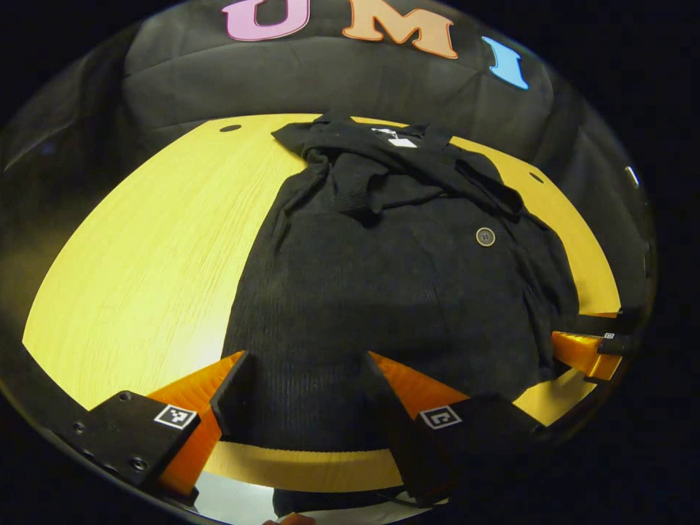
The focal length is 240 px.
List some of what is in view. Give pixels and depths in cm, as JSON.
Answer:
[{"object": "yellow table", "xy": [153, 248], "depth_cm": 16.1}, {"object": "black garment", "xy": [394, 285], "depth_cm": 16.7}]

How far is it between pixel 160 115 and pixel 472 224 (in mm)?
913

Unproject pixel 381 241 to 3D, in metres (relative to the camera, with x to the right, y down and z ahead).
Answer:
(0.027, -0.020, 0.194)

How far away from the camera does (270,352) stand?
4.94 inches

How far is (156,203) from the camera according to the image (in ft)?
0.66

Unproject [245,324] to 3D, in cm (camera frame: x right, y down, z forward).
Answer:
(-6.7, 4.7, 13.4)

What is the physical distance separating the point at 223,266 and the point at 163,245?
0.255ft

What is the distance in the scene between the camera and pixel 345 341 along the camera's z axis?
0.14m

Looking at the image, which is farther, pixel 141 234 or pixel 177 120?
pixel 177 120

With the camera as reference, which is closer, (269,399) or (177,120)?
(269,399)

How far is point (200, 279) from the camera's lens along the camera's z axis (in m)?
0.15

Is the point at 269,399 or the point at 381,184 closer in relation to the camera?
the point at 269,399

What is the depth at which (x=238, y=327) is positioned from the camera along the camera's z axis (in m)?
0.13

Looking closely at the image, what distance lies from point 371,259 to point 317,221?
62mm

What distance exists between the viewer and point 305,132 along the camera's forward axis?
327mm

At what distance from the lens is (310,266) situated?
6.62 inches

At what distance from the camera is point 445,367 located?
0.430 feet

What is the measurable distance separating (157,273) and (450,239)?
27.0cm
